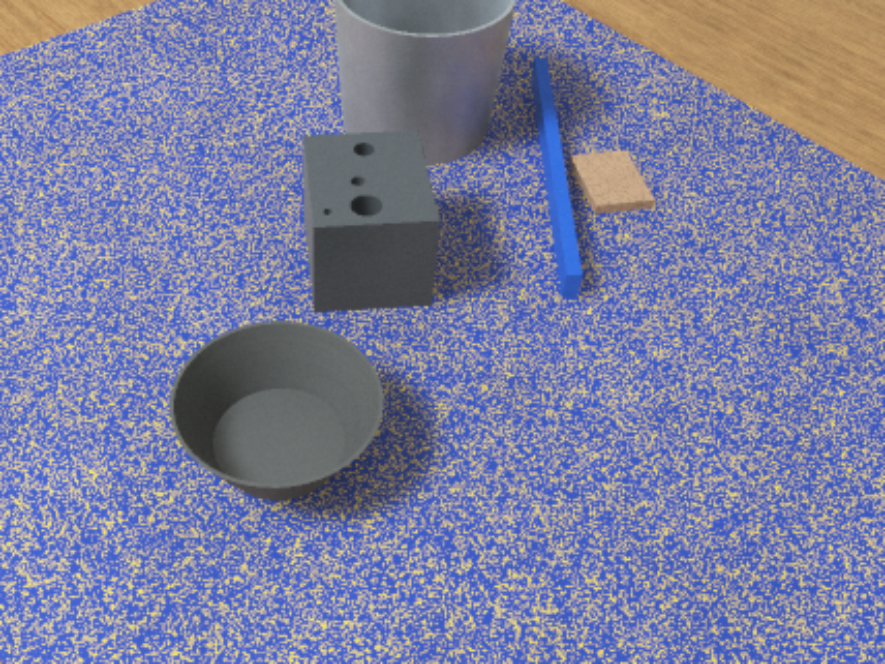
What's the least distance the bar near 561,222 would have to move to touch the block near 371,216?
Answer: ~0.075 m
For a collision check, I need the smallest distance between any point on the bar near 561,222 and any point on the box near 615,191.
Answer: ~0.008 m
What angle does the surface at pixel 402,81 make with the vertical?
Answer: ~4°
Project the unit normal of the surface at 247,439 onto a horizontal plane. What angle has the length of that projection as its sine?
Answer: ~0°
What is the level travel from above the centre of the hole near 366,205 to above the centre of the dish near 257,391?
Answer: ~0.120 m
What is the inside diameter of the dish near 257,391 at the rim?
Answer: ~0.097 m
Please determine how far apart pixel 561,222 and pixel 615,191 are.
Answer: ~0.061 m
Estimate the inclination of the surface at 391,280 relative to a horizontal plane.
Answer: ~90°
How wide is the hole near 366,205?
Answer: ~0.017 m
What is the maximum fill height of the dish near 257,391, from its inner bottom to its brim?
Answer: ~0.032 m
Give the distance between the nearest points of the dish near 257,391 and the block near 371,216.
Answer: ~0.045 m
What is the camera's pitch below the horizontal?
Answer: ~47°
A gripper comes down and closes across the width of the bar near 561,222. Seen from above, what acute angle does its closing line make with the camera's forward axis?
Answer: ~89°
